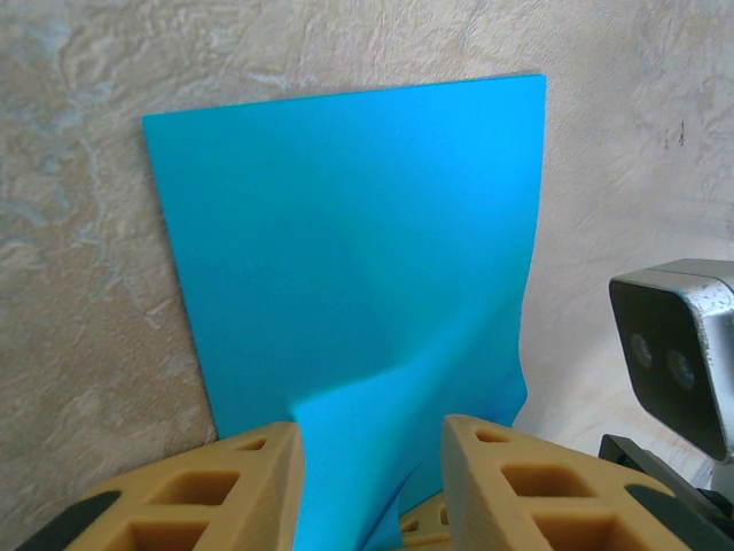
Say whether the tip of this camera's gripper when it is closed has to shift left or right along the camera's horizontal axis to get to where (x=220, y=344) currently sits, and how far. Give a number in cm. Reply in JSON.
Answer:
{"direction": "left", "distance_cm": 2.5}

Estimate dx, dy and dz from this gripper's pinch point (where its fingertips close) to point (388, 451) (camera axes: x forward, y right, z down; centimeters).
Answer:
(2.1, 0.6, 1.2)

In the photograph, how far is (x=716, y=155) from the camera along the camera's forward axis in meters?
0.231

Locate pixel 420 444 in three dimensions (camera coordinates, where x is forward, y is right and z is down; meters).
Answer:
(0.124, 0.016, 0.048)

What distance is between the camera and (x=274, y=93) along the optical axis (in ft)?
0.232

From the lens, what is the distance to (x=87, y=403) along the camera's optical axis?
65mm

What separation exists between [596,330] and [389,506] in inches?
4.72

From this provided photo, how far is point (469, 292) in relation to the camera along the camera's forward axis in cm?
11.9

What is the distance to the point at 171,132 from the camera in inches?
2.46

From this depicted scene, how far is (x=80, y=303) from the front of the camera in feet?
0.200

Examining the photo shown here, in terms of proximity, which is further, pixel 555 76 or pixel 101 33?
pixel 555 76

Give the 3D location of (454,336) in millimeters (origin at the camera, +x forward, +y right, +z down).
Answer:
(120, 25, 17)

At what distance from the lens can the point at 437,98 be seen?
93 mm

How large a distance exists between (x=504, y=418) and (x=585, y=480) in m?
0.093

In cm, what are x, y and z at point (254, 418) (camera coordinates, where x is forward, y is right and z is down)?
(8.4, -2.1, 2.8)

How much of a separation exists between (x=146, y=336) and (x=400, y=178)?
0.183ft

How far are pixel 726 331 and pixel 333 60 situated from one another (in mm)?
99

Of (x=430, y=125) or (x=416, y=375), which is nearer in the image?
(x=430, y=125)

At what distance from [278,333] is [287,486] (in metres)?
0.028

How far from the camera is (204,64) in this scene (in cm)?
6.3

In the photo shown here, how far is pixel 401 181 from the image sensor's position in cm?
9.3

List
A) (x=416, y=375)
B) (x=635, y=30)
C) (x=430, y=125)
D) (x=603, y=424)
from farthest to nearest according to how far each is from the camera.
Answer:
1. (x=603, y=424)
2. (x=635, y=30)
3. (x=416, y=375)
4. (x=430, y=125)

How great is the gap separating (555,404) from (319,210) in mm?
146

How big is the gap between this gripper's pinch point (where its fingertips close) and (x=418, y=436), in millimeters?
34

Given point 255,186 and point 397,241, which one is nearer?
point 255,186

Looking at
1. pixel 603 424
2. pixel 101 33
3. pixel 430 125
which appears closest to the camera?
pixel 101 33

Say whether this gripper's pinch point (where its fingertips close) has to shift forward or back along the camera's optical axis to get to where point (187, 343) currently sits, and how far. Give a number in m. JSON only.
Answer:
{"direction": "back", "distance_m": 0.021}
